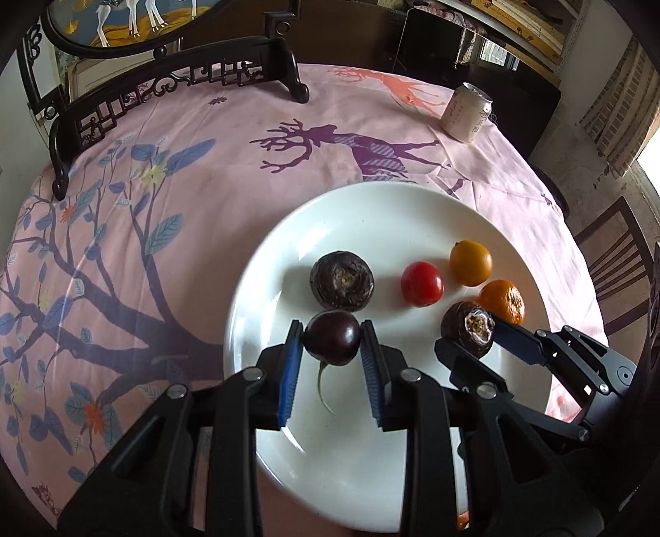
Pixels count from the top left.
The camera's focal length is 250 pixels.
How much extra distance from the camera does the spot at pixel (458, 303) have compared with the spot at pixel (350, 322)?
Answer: 3.7 cm
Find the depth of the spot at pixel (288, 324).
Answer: 15.3 cm
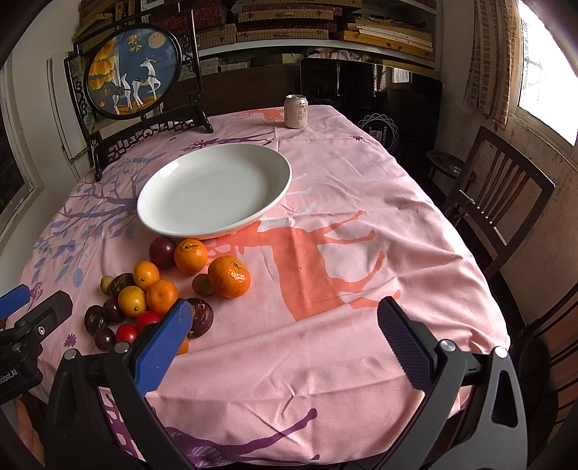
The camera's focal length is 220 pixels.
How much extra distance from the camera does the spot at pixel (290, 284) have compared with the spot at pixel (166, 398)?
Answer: 9.7 cm
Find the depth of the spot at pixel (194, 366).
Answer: 16.6 cm
